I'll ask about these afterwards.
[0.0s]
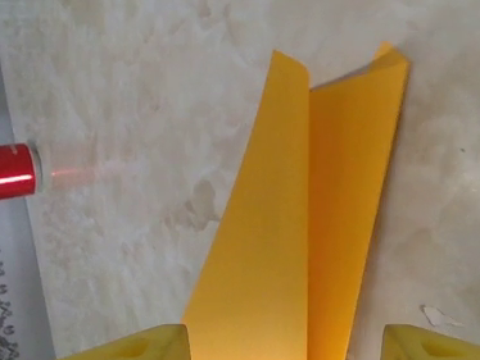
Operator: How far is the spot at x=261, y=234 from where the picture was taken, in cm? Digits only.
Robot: 16.8
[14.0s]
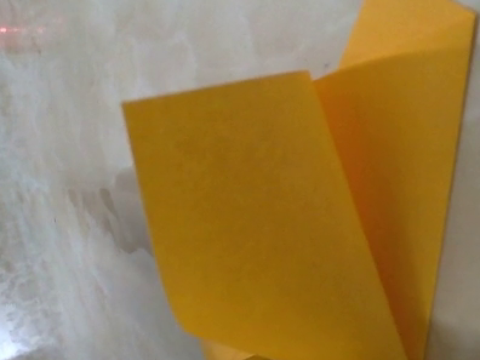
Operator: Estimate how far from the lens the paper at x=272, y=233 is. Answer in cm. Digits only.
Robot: 6.6
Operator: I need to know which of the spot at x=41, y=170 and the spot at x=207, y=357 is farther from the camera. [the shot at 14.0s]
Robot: spot at x=41, y=170
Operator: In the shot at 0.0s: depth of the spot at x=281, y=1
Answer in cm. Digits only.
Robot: 21.2
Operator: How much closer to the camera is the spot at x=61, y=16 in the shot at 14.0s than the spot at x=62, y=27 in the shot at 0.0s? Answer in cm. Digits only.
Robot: 32.3
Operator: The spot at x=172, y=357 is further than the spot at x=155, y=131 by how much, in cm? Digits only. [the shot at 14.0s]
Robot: 7.4
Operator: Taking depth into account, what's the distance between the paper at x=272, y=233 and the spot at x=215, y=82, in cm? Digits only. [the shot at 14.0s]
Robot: 4.0
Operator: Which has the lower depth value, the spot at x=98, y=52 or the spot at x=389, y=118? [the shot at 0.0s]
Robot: spot at x=389, y=118
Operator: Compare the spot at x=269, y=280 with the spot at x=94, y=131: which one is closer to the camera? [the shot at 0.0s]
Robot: spot at x=269, y=280
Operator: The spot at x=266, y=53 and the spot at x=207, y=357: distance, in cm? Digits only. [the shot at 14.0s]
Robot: 7.9
